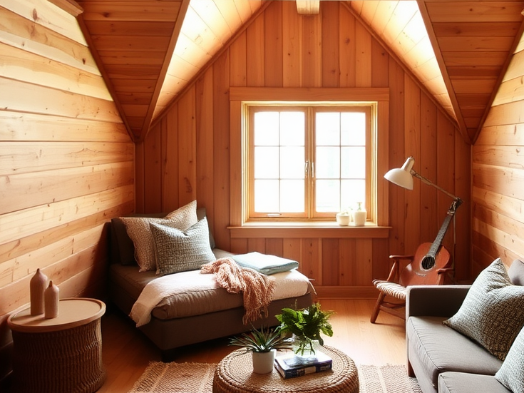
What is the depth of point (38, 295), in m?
2.88
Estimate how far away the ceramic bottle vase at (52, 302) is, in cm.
289.3
